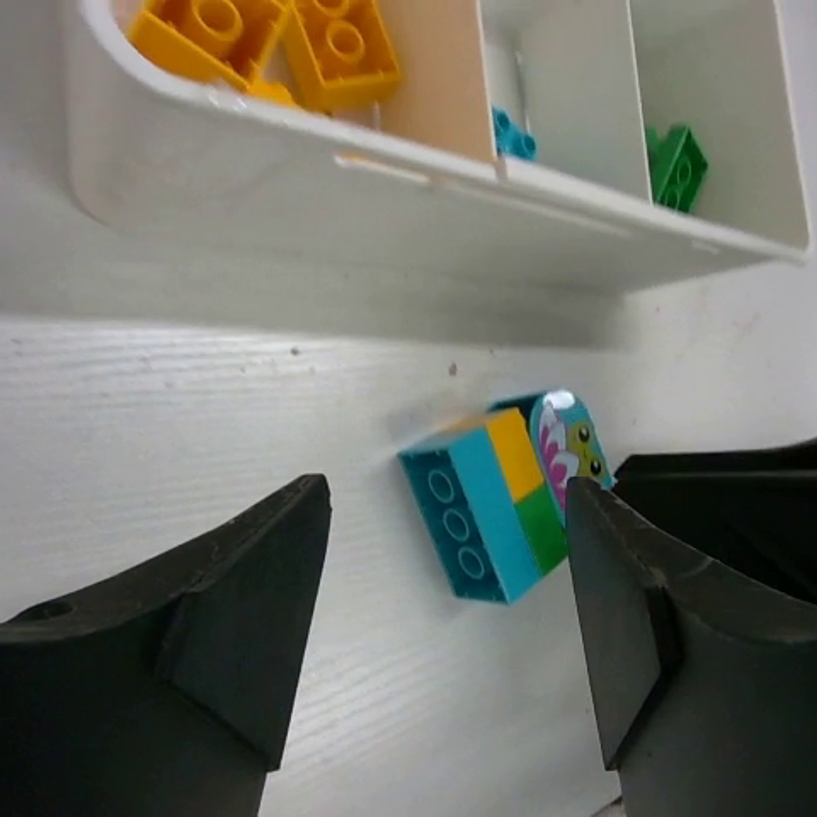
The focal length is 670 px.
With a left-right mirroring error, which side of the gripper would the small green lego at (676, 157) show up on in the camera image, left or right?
left

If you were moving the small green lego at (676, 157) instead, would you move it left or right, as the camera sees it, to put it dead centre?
left

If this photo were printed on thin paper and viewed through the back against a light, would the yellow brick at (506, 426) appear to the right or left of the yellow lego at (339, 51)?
left

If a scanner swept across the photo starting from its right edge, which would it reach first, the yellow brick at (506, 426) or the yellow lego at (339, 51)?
the yellow brick

